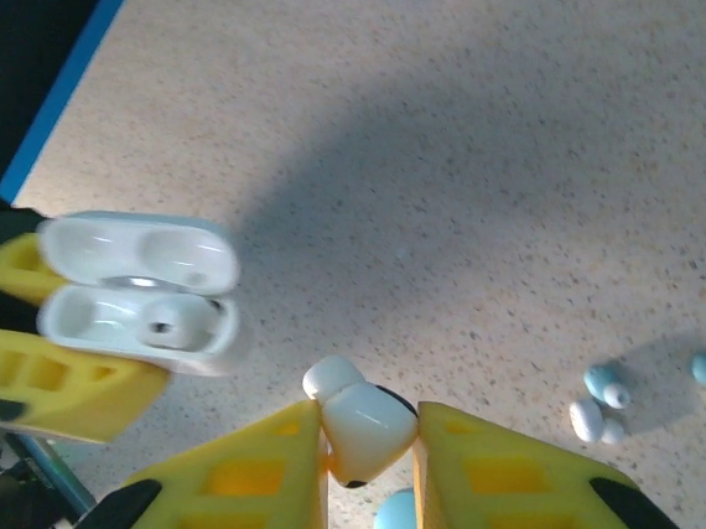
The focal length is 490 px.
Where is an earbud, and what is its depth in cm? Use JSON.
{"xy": [366, 428], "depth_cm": 8.2}
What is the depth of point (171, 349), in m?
0.134
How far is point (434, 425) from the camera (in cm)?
7.9
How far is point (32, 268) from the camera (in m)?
0.160
